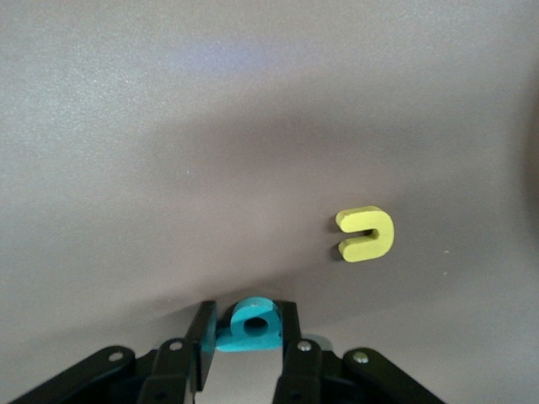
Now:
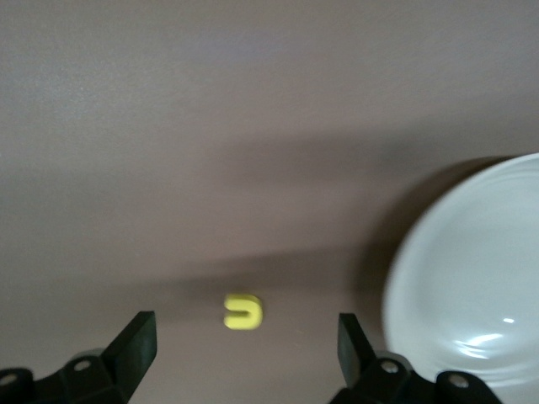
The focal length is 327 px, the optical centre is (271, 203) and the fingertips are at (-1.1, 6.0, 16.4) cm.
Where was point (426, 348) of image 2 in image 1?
out of view
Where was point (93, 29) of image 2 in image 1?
out of view
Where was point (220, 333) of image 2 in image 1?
[341, 275]
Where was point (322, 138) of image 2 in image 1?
out of view
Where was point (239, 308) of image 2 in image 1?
[359, 226]
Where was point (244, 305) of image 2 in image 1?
[366, 219]
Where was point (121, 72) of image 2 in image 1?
out of view
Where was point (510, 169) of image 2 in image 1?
out of view
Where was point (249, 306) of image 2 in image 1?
[374, 221]
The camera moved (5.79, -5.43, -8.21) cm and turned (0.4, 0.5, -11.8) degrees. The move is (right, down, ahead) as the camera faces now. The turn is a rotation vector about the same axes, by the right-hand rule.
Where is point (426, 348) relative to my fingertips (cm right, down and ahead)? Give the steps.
Same point in image 1: out of view, so can't triangulate
Estimated depth ≈ 23.8 cm
Right of the camera ≈ 11.4 cm
Down from the camera ≈ 10.7 cm
Offset = (right, down, depth) − fingertips = (11.4, 10.7, 23.8) − (-1.1, 6.0, 16.4) = (12.5, 4.7, 7.4) cm
Would the fingertips close on that exact spot? no
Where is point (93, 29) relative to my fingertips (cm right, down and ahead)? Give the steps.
Same point in image 1: out of view, so can't triangulate
Estimated depth ≈ 18.6 cm
Right of the camera ≈ -10.3 cm
Down from the camera ≈ -10.1 cm
Offset = (right, down, depth) − fingertips = (-10.3, -10.1, 18.6) − (-1.1, 6.0, 16.4) = (-9.2, -16.1, 2.2) cm
Would the fingertips close on that exact spot? no
